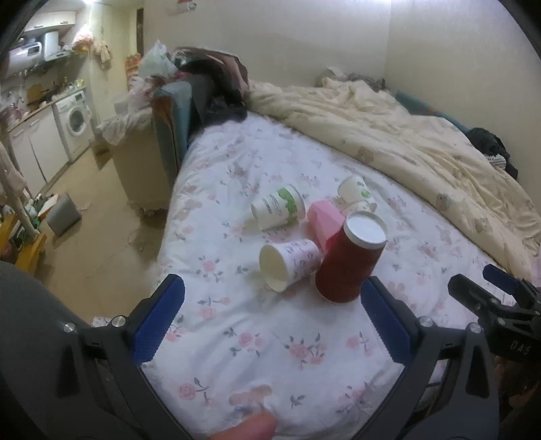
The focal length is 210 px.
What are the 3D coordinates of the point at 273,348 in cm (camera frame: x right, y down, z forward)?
(0.1, 16.5, 22.5)

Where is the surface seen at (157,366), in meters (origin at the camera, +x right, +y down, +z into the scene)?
(-0.130, 0.170, 0.164)

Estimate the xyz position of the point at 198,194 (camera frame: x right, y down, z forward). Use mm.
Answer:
(-156, -48, 421)

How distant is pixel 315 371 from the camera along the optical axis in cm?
20.1

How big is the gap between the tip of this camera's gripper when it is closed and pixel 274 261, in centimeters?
14.8

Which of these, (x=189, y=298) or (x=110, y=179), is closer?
(x=189, y=298)

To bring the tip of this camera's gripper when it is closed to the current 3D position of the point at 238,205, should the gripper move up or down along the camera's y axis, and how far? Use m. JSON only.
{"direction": "up", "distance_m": 0.058}

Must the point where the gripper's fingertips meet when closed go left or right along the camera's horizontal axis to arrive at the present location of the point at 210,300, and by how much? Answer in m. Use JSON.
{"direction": "left", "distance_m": 0.084}

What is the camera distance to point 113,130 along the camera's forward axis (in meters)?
0.584

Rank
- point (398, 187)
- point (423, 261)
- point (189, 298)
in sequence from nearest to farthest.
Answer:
point (189, 298) → point (423, 261) → point (398, 187)

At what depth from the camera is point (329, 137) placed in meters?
0.665

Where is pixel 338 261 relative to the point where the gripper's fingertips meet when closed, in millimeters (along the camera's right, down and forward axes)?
(85, 21, 121)

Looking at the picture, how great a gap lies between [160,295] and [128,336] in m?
0.028

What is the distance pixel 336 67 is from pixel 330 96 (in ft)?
1.769

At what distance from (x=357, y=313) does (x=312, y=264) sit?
0.350 feet

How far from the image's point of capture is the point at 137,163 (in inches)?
29.04

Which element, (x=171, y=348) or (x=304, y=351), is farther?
(x=304, y=351)

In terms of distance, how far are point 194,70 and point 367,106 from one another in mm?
988

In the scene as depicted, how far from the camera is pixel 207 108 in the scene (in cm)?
88.7

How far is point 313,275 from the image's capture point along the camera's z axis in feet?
1.048

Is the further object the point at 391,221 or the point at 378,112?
the point at 378,112

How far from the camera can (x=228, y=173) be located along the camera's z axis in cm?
50.3

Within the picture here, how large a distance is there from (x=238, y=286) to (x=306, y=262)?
105 millimetres

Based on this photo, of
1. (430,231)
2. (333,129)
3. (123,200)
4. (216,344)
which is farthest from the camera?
(123,200)

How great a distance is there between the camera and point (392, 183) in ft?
1.739

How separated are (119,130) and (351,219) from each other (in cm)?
83.3

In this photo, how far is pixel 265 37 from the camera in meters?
1.160
